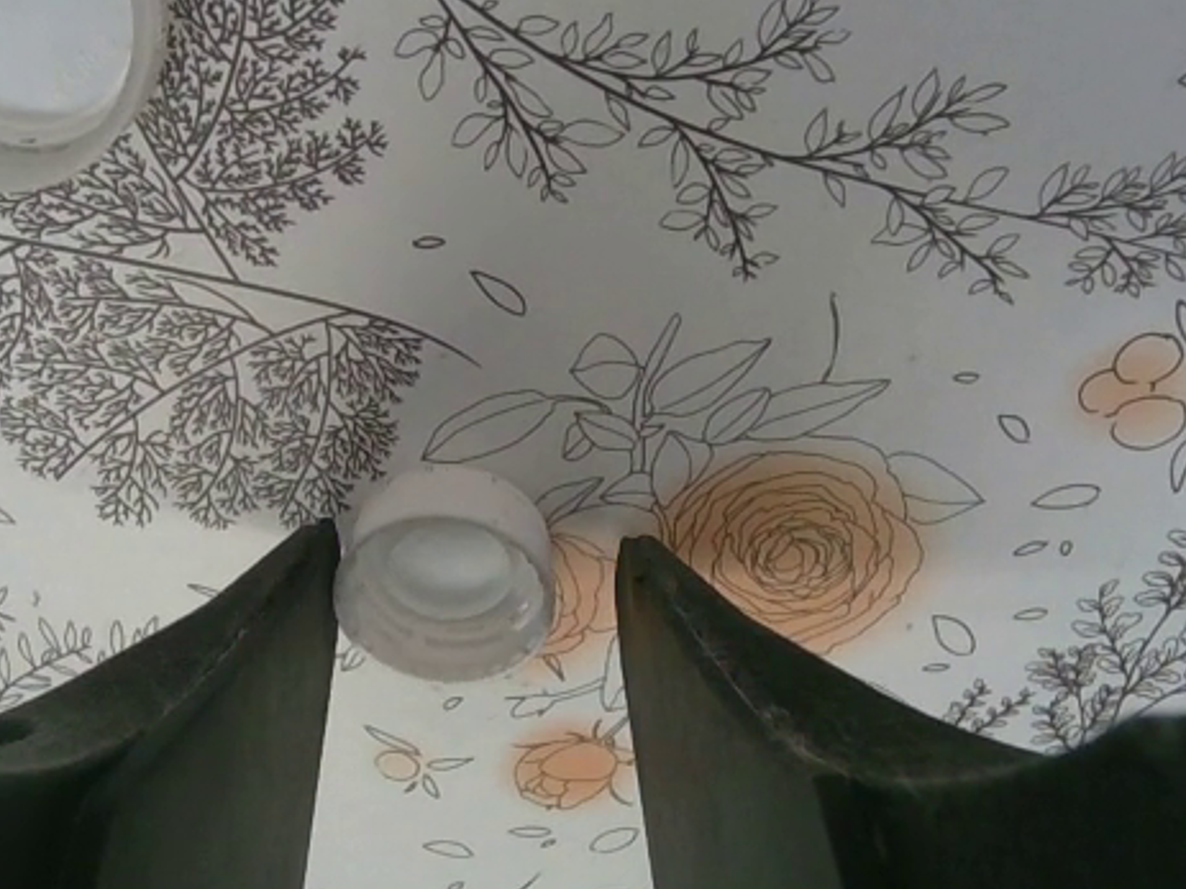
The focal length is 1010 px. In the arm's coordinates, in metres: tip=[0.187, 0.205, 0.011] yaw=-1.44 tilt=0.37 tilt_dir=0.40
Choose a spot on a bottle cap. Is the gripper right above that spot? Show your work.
Bottle cap: pixel (446, 567)
Going straight down, the gripper lands at: (477, 555)
Gap right in the picture ≈ -0.003 m
Gap up in the picture ≈ 0.000 m
Picture right, in the arm's axes = (cos(yaw), sin(yaw)) = (cos(-1.44), sin(-1.44)) = (0.130, -0.991)
Picture up, in the arm's axes = (-sin(yaw), cos(yaw)) = (0.991, 0.130)
Move = gap right × picture right + gap up × picture up = -0.003 × (0.130, -0.991) + 0.000 × (0.991, 0.130) = (0.000, 0.003) m
Target = tip + move = (0.187, 0.205) + (0.000, 0.003) = (0.187, 0.208) m
Distance to move = √(0.000² + 0.003²) = 0.003 m
Lined up (within 0.02 m)? 0.003 < 0.02, so yes
